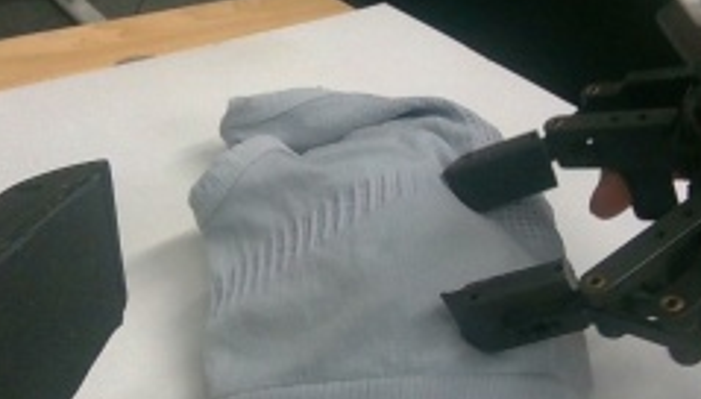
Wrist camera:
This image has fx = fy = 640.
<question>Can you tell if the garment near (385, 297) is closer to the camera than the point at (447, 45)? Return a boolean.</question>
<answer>true</answer>
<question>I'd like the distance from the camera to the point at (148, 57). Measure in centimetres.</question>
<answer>about 48 centimetres</answer>
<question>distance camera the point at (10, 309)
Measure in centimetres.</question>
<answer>about 7 centimetres</answer>
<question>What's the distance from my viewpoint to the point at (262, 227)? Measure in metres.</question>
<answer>about 0.25 metres</answer>
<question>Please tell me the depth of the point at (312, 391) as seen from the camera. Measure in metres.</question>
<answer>about 0.21 metres</answer>
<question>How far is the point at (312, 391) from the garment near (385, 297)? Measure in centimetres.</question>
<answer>about 4 centimetres</answer>
